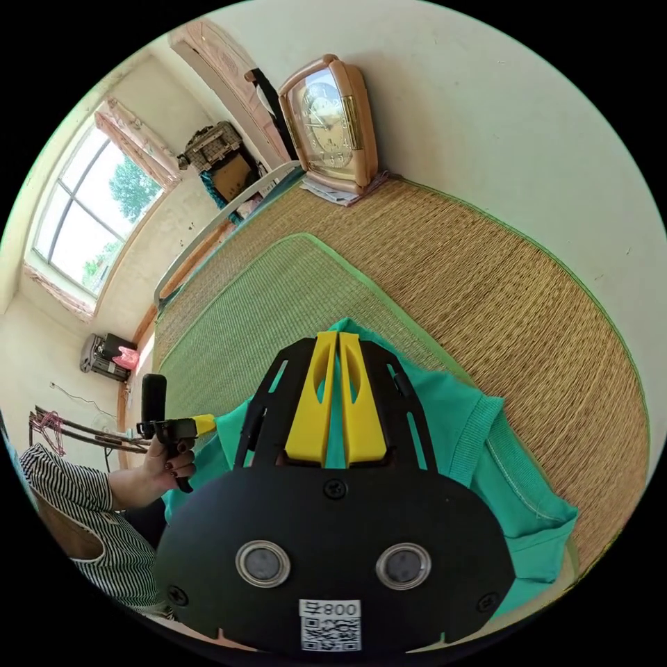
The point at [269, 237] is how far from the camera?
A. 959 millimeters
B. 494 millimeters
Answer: B
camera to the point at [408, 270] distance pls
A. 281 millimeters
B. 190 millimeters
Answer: A
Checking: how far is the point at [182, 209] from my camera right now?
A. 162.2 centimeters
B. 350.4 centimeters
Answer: A
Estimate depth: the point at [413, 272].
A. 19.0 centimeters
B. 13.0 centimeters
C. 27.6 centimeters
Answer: C
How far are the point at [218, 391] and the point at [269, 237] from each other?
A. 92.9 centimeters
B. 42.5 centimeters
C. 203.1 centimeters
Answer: B
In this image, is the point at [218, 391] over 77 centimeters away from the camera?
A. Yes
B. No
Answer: B
